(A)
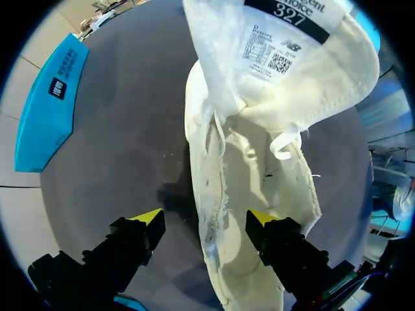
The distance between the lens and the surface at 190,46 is 7 inches.
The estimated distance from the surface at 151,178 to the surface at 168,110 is 4 inches.
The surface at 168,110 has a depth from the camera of 7 inches.
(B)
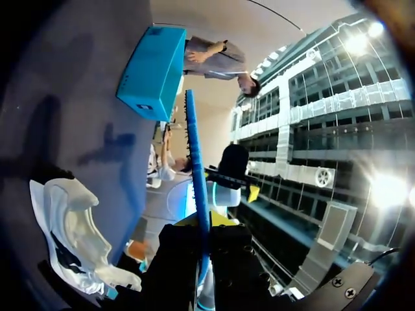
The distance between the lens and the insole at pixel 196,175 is 3 inches.
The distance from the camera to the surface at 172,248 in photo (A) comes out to 6 inches.
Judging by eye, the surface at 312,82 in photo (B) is 121 inches from the camera.
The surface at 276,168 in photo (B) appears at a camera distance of 171 inches.
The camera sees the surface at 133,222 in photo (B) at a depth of 26 inches.
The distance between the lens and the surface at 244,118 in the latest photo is 260 inches.
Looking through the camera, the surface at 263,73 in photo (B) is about 194 inches away.
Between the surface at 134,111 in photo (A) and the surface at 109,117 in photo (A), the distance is 2 inches.
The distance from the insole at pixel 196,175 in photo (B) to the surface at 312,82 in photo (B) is 212 inches.
